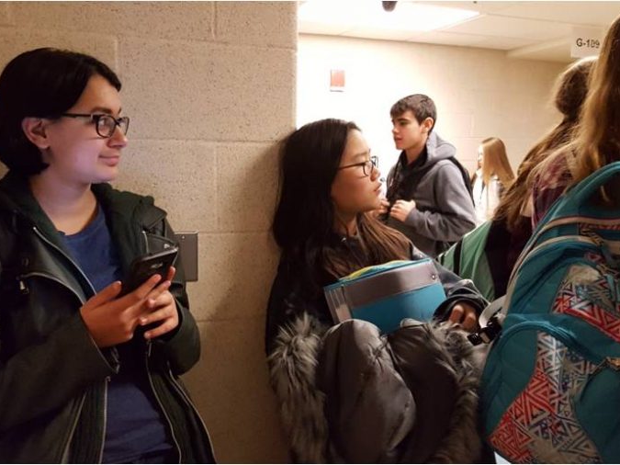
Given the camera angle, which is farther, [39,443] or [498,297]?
[498,297]

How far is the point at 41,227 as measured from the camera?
1.06m

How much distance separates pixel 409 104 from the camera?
9.14ft

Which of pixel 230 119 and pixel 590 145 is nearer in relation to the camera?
pixel 590 145

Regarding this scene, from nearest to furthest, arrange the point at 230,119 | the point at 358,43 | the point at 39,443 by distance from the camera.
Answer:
the point at 39,443 < the point at 230,119 < the point at 358,43

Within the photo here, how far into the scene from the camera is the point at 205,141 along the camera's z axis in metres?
1.41

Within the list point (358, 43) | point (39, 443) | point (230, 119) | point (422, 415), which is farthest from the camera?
point (358, 43)

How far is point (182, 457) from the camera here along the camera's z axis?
112 centimetres

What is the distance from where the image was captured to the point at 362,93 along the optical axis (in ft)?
16.7

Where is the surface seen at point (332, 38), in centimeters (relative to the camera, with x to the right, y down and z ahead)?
(19, -164, 495)

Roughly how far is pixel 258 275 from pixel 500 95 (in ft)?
15.6

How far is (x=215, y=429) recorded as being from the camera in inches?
58.5

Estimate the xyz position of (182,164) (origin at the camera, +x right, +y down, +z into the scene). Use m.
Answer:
(-0.31, -0.16, 1.40)

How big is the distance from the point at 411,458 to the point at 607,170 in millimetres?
665

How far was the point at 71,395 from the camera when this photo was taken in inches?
39.1

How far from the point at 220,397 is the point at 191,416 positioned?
1.07ft

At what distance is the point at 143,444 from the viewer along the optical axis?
3.58ft

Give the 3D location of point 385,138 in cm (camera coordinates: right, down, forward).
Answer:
(67, -83, 519)

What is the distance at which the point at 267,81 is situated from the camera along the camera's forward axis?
145 cm

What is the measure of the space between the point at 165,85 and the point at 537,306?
94cm

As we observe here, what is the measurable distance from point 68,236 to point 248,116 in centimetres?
53

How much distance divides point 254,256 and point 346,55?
388 cm

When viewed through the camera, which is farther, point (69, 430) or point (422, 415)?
point (422, 415)
